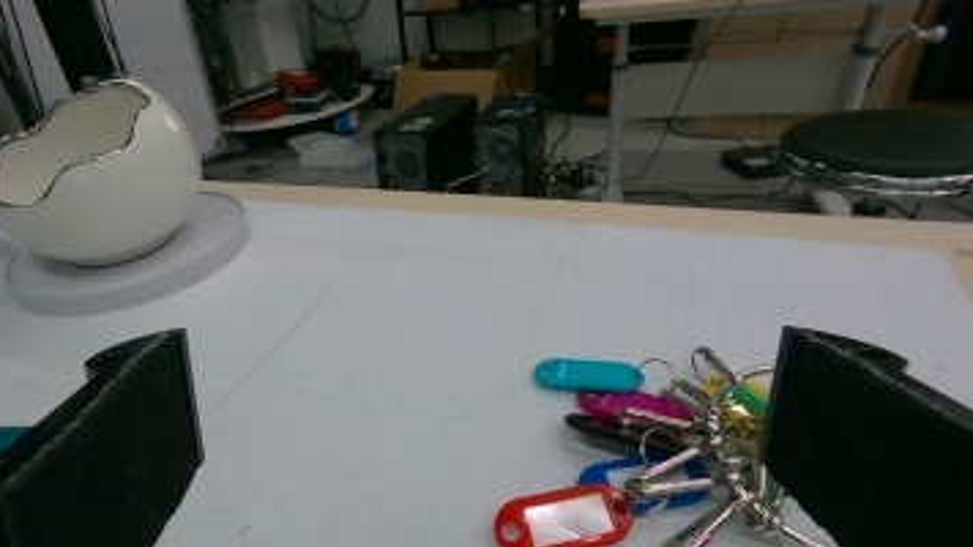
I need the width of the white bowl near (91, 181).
about 12.2 cm
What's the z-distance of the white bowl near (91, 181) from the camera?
about 33.9 cm
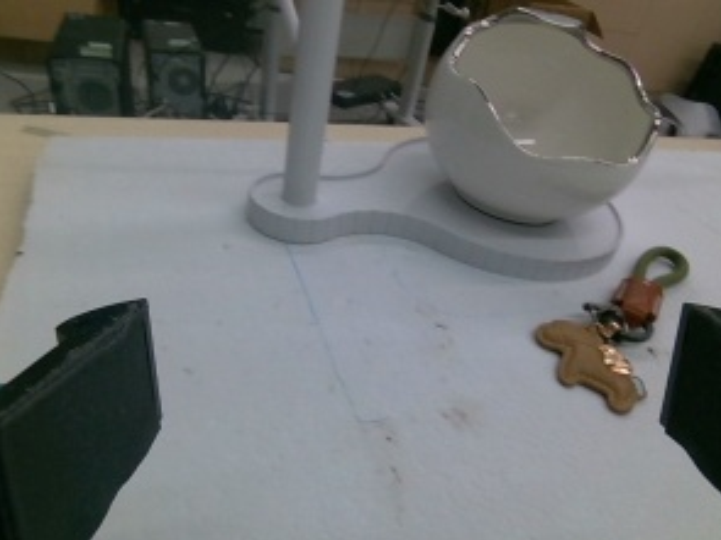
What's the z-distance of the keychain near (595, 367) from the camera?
about 24.9 cm
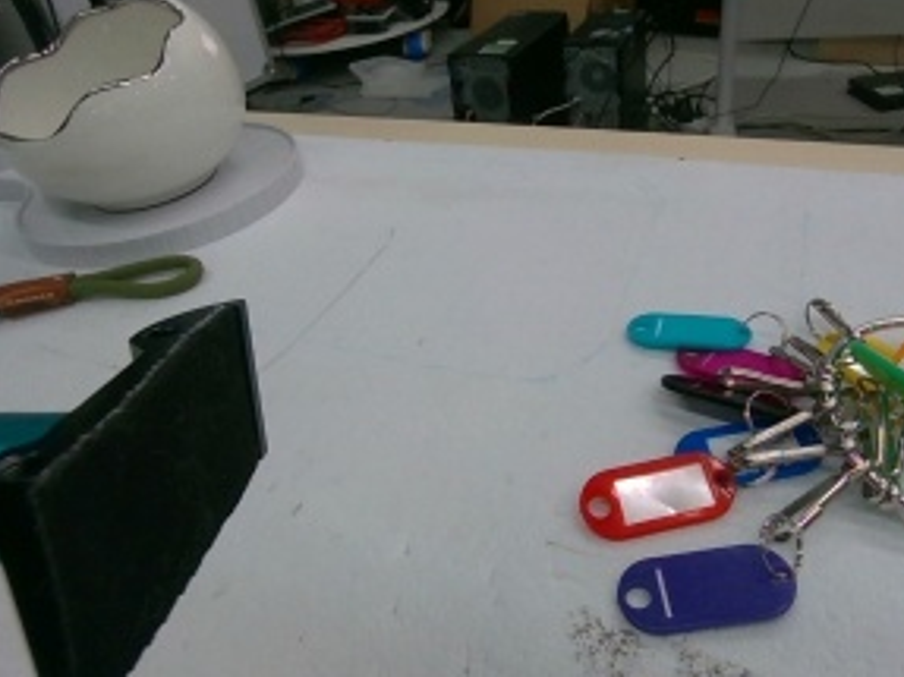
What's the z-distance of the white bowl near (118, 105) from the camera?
about 33.5 cm
